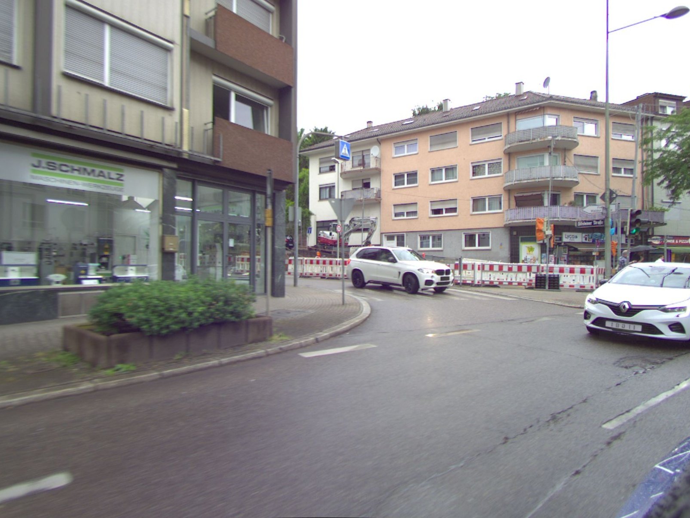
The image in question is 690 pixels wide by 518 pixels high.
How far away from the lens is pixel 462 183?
3555 centimetres

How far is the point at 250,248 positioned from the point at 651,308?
9609 mm

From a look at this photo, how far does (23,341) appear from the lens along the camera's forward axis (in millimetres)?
6380

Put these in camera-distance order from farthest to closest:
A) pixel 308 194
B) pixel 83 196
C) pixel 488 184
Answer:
pixel 308 194 > pixel 488 184 > pixel 83 196

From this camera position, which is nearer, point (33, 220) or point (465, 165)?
point (33, 220)

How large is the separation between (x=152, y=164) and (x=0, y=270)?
12.2 ft

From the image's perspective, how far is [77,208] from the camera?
1470cm

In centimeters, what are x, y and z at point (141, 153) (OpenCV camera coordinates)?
(-464, -233, 955)

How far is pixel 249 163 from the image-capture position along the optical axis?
1166 cm

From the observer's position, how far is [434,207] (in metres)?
37.8

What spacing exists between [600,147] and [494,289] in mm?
22145

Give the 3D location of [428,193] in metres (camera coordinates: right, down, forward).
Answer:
(7.21, -5.47, 37.26)

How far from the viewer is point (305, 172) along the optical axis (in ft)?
162

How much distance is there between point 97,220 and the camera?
600 inches

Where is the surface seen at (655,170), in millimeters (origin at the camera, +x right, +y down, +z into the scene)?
(19952, -5481, 28441)

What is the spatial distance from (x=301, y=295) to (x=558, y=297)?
8750mm

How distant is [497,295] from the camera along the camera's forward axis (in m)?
16.0

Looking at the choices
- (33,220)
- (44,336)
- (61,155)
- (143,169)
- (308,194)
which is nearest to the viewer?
(44,336)

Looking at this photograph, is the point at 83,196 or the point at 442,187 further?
the point at 442,187

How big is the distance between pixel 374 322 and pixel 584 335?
400 cm

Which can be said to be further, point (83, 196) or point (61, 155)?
point (83, 196)

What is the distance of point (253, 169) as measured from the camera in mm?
11836

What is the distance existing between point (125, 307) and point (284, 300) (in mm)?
7058
